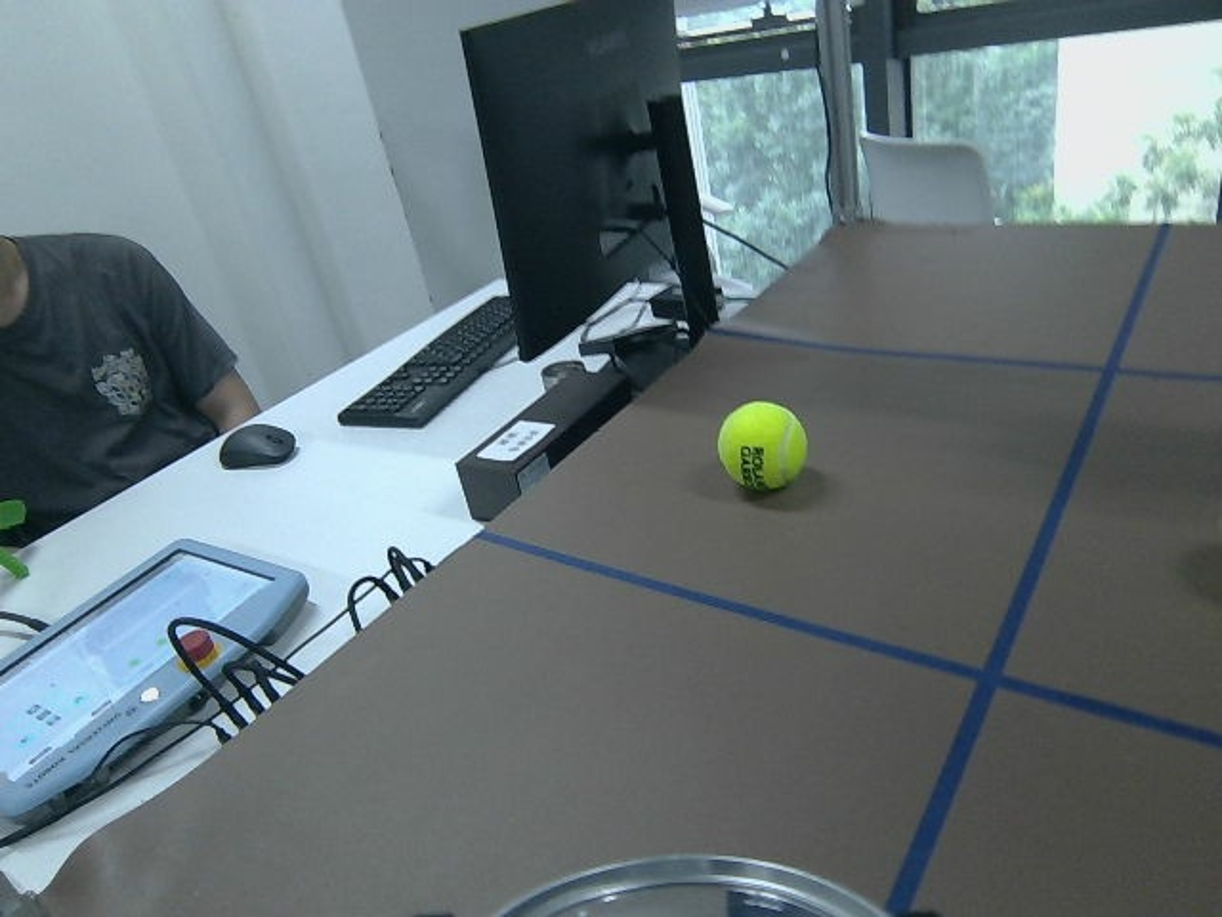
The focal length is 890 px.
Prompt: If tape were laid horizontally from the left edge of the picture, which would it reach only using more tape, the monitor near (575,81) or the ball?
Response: The ball.

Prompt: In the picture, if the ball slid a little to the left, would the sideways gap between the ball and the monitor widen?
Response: No.

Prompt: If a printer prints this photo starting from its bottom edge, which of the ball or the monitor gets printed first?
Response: The ball.

